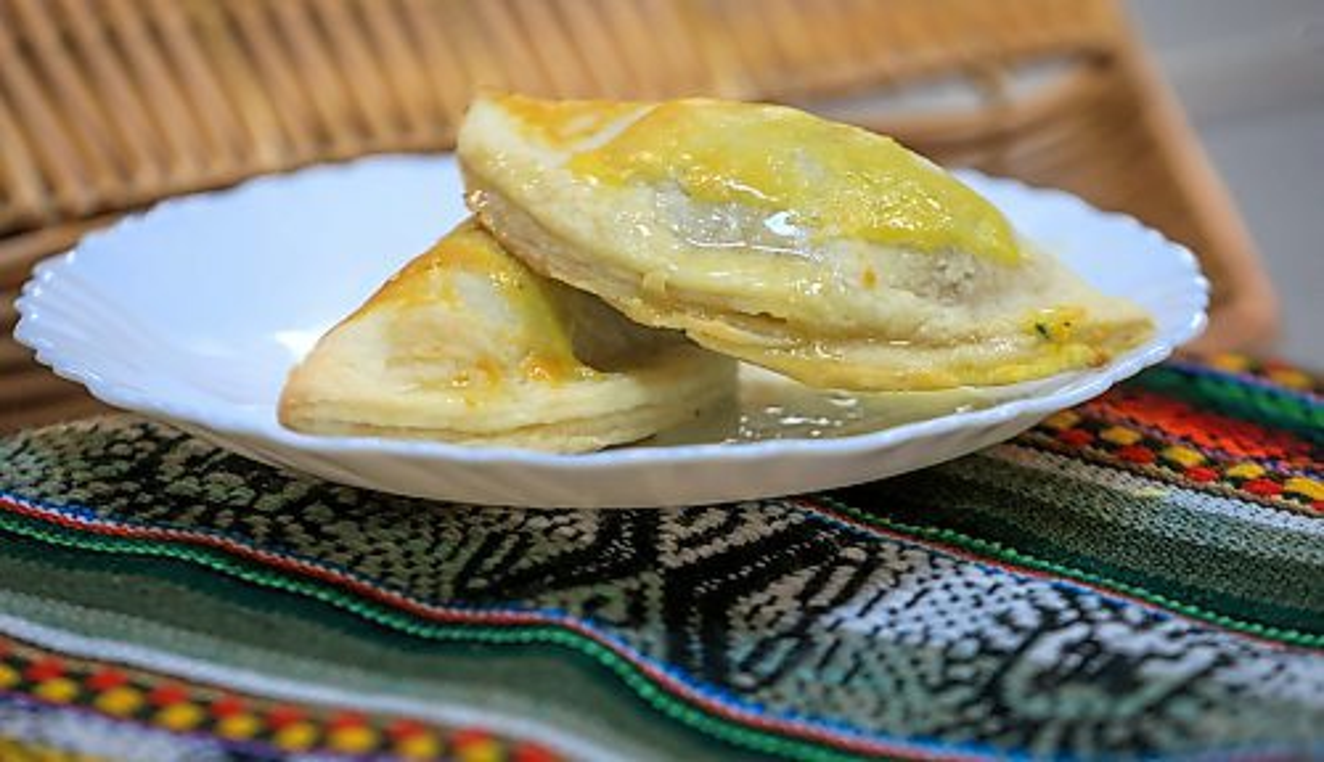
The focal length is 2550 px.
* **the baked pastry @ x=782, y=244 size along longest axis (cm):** 11.7
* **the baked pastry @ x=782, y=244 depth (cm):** 41.8
